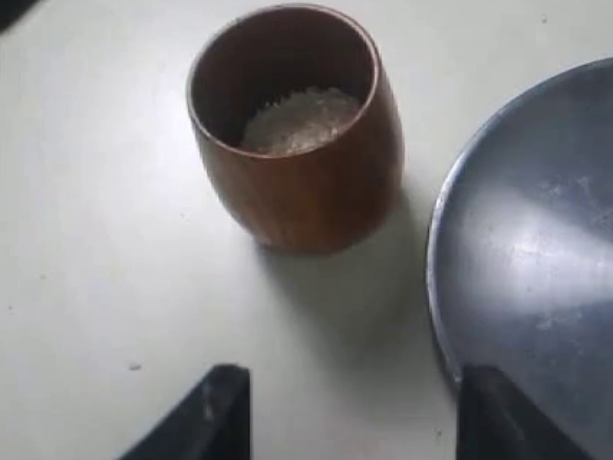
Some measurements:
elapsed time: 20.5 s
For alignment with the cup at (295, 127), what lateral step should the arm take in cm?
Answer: 2.3 cm left to line up with the cup at (295, 127).
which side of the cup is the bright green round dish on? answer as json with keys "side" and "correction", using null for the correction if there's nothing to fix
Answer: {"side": "right", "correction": "the round dish is dark grey, not bright green"}
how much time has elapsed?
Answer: 20.5 seconds have elapsed.
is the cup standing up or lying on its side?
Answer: standing upright
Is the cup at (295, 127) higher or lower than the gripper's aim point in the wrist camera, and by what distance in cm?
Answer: Just 1.2 cm up.
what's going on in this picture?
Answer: a brown cup with some pale grainy stuff inside sits on a whitish surface next to a round dark grey metal dish, with two dark gripper fingers at the bottom edge.
